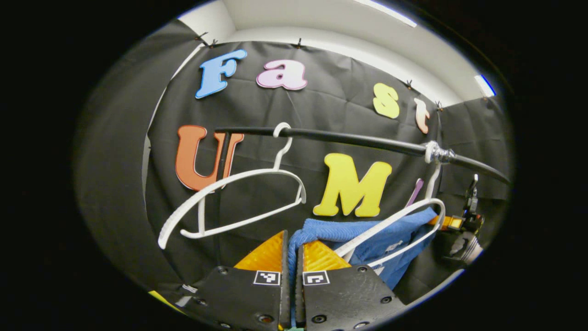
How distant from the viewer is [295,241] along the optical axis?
4.35 inches

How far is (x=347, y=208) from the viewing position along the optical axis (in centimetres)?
55.0

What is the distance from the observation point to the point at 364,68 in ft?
1.78

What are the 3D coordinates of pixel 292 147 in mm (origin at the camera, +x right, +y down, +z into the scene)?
(0, -87, 517)

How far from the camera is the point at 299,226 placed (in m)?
0.54

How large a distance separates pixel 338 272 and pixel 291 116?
551mm

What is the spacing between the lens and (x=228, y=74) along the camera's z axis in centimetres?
47.1

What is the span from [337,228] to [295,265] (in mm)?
59

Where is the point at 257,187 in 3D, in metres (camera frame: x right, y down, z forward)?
(-0.128, 0.077, 0.515)

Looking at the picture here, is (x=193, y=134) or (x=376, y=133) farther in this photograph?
(x=376, y=133)

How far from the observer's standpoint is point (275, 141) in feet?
1.70

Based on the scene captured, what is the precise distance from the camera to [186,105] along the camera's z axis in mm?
466

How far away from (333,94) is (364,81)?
233mm

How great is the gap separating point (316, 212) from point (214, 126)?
553 mm

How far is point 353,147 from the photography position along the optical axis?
1.788 feet

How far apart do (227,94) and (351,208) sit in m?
0.74

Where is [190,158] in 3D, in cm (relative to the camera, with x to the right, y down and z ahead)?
(-40.9, -4.6, 48.7)

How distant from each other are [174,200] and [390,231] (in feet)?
2.44

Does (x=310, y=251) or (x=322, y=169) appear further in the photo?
(x=322, y=169)

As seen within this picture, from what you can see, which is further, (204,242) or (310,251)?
(204,242)

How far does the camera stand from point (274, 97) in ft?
1.69
